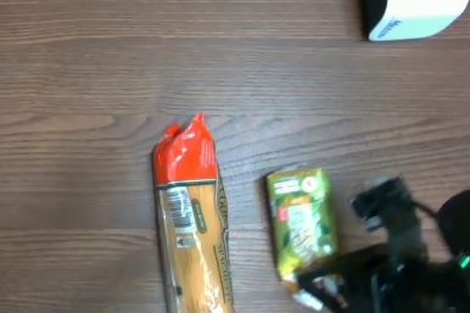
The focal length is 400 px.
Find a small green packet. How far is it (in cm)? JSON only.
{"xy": [297, 186], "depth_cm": 39.0}
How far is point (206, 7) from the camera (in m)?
0.45
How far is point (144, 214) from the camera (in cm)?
42.6
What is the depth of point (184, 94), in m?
0.44
